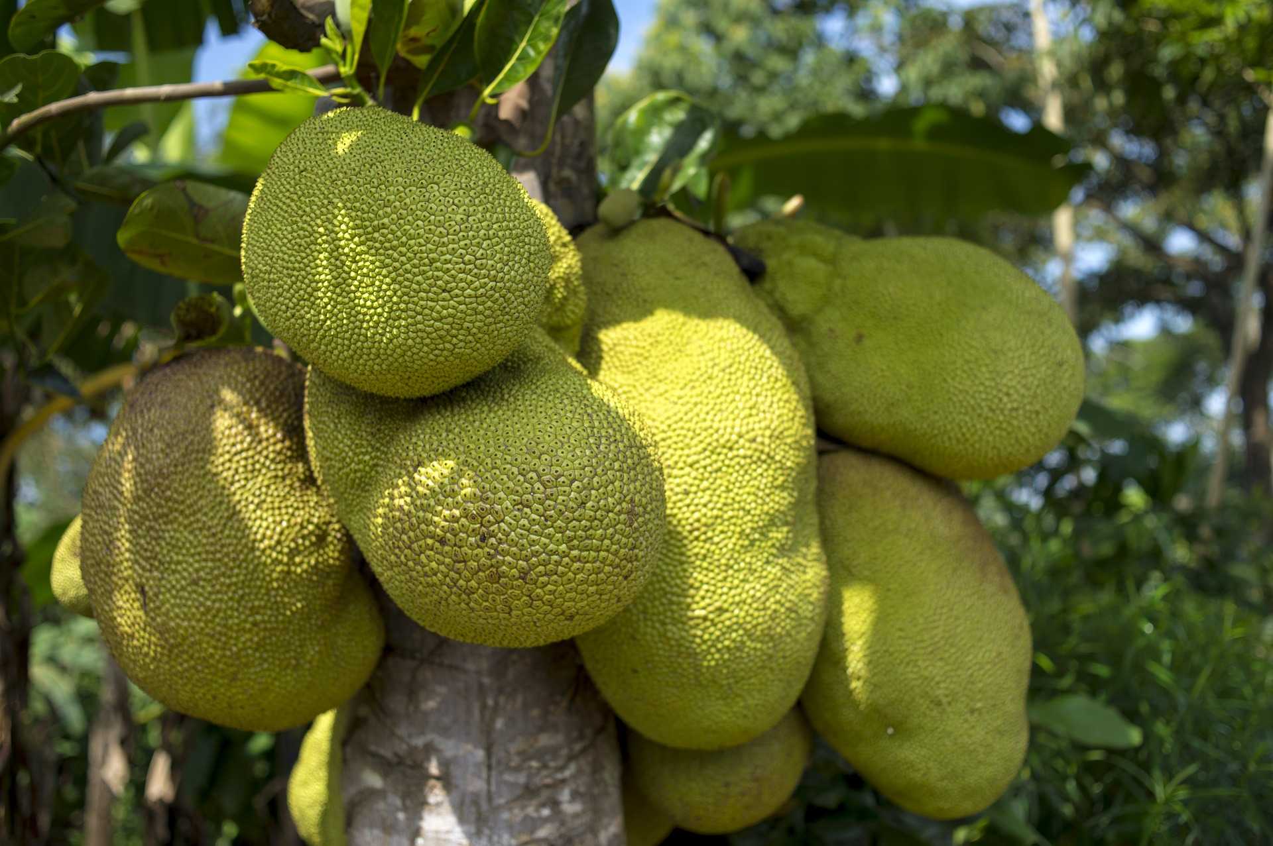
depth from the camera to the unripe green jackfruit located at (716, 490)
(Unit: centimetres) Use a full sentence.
The camera is separated from the unripe green jackfruit located at (716, 490) by 120.9 centimetres.
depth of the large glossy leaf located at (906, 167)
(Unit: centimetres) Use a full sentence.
The camera is separated from the large glossy leaf located at (906, 167) by 219.1 centimetres.
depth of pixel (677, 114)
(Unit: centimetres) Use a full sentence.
The camera is separated from pixel (677, 114) by 157.5 centimetres.
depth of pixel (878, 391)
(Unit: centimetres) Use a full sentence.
The camera is separated from pixel (878, 391) by 138.3 centimetres.
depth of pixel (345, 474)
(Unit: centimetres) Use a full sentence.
The camera is separated from pixel (345, 474) by 111.9 centimetres.
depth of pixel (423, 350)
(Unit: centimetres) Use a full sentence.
The camera is separated from pixel (423, 350) by 101.9 centimetres.
